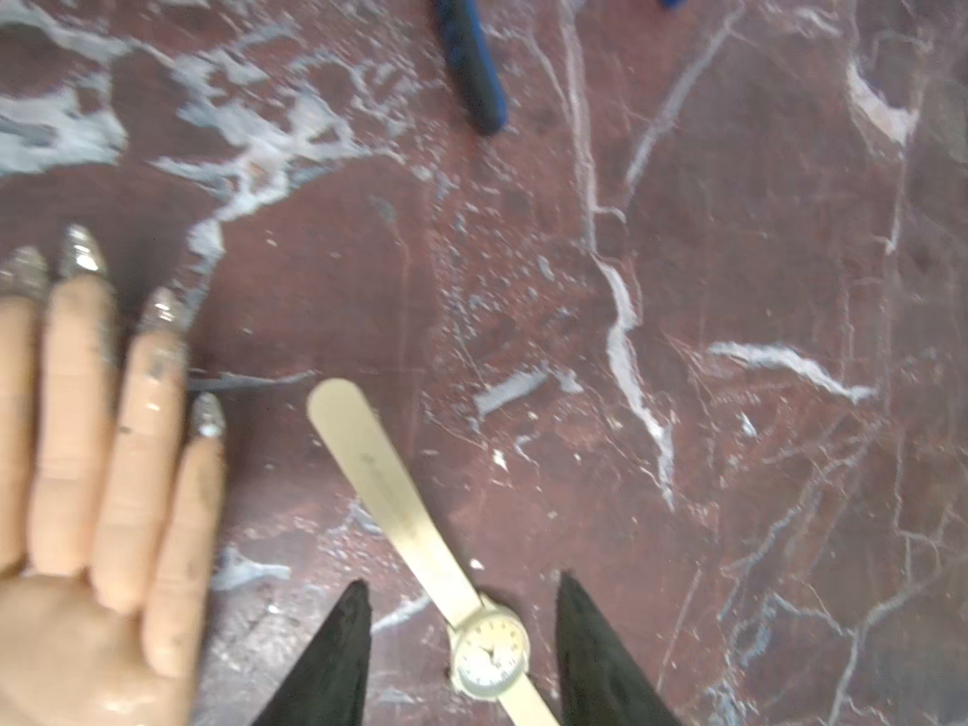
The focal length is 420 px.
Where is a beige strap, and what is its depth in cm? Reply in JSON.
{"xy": [342, 414], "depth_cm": 15.1}
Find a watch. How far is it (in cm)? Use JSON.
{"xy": [489, 637], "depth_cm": 16.5}
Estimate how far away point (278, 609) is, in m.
0.146
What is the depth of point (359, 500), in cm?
15.4
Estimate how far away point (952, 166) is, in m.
0.263
